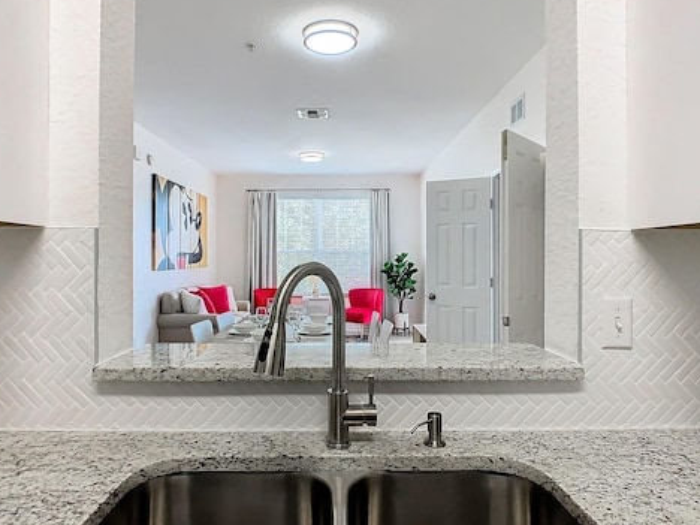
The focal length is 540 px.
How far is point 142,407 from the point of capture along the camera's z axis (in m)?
1.18

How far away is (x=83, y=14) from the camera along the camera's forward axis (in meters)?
1.18

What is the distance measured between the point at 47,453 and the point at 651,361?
4.21 ft

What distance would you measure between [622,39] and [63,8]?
1248mm

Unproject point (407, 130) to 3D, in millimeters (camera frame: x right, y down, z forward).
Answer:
(598, -1380, 5668)

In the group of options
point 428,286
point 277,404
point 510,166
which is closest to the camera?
point 277,404

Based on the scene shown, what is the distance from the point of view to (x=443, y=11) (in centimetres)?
293

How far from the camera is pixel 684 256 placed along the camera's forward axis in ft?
3.99

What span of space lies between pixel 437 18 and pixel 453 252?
2318 millimetres

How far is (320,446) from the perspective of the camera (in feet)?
3.54

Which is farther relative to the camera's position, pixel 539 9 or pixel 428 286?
pixel 428 286

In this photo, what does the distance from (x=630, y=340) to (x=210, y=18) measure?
2766 millimetres

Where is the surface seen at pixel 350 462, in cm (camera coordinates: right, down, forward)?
(0, 38, 103)

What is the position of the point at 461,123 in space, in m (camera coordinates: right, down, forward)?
(1.10, -1.38, 5.36)

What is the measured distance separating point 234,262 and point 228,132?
332cm

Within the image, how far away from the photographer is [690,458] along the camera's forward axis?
3.41ft

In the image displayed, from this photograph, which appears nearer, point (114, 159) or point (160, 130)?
point (114, 159)

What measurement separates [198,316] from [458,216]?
9.48 ft

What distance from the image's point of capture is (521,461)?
1022mm

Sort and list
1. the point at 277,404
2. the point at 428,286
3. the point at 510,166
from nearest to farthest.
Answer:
the point at 277,404, the point at 510,166, the point at 428,286

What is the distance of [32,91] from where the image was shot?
112cm

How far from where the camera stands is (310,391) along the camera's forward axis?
119 centimetres

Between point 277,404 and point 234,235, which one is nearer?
point 277,404
